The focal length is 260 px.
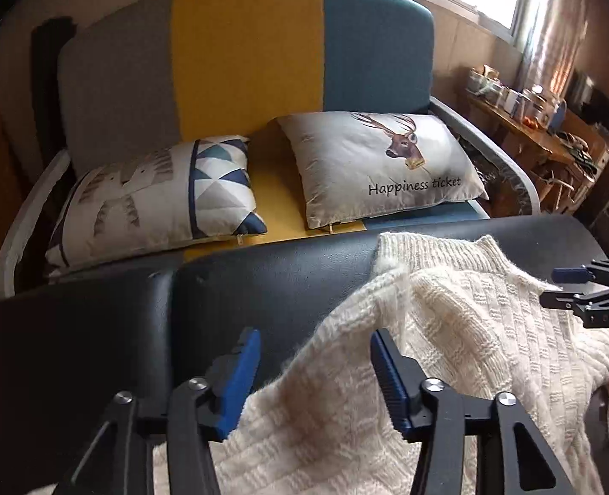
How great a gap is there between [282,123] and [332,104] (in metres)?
0.149

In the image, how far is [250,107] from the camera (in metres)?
0.586

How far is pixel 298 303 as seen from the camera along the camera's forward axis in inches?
8.71

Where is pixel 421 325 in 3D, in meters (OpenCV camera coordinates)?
(0.101, 0.067, 0.201)

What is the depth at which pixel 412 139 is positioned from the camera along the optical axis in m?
0.563

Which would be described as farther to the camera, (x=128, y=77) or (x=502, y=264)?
(x=128, y=77)

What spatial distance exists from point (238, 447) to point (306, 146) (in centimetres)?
55.8

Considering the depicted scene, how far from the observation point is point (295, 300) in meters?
0.222

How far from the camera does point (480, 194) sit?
60.9cm

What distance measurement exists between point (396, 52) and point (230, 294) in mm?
763

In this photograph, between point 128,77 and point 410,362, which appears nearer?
point 410,362

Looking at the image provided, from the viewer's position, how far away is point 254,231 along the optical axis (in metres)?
0.471

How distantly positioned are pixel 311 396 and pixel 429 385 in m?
0.091

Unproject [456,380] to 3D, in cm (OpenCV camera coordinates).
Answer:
(11.9, 10.4, 16.1)

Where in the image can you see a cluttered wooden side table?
(540, 135)

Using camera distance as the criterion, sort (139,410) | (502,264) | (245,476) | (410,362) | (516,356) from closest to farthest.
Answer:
(139,410)
(410,362)
(245,476)
(516,356)
(502,264)

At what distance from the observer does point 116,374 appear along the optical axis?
0.164 metres

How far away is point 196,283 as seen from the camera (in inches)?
9.02

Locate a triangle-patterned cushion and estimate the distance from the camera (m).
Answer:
(157,199), 0.426 m
